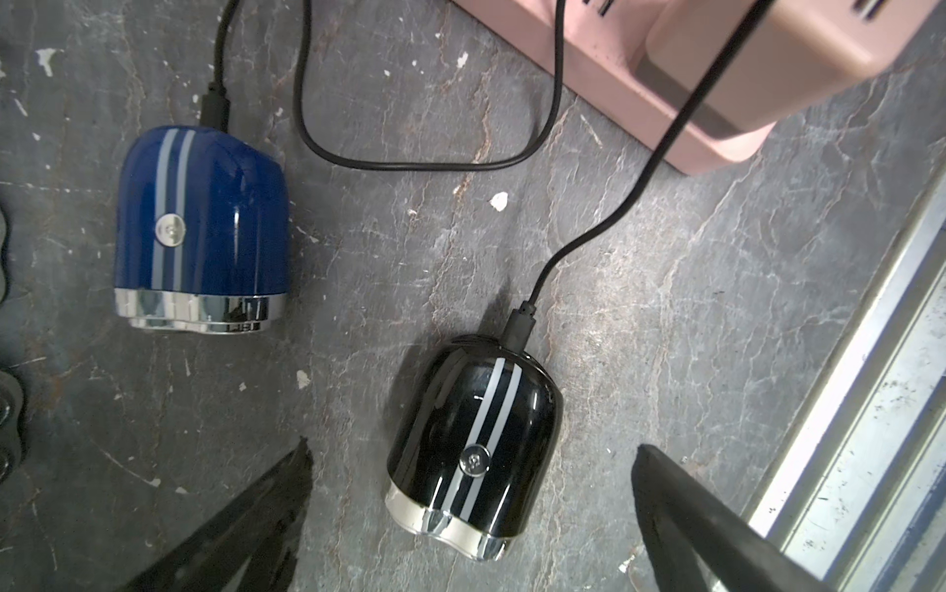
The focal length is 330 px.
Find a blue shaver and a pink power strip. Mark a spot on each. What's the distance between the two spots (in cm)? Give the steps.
Blue shaver: pixel (200, 226), depth ≈ 10.9 cm
Pink power strip: pixel (639, 97), depth ≈ 10.9 cm
Offset in the image plane ≈ 15.1 cm
Depth offset = 10.9 - 10.9 = 0.0 cm
Straight-line distance = √(offset in the image plane² + depth offset²) = √(15.1² + 0.0²) = 15.1 cm
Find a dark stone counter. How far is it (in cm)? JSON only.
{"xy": [665, 286], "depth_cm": 13.7}
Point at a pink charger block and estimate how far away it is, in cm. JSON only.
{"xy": [767, 46], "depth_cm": 7.1}
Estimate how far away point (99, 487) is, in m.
0.150
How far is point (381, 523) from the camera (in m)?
0.147
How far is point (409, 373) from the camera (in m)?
0.142
